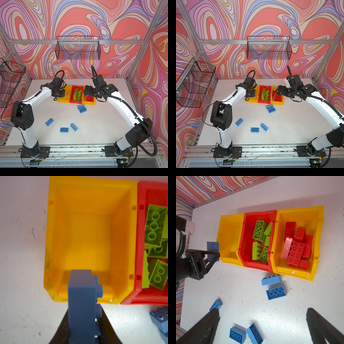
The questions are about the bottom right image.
sideways offset of the empty yellow bin at pixel column 231, row 216 from fingertips ... Left 0.11 m
the empty yellow bin at pixel column 231, row 216 ahead of fingertips along the gripper's axis ... 0.33 m
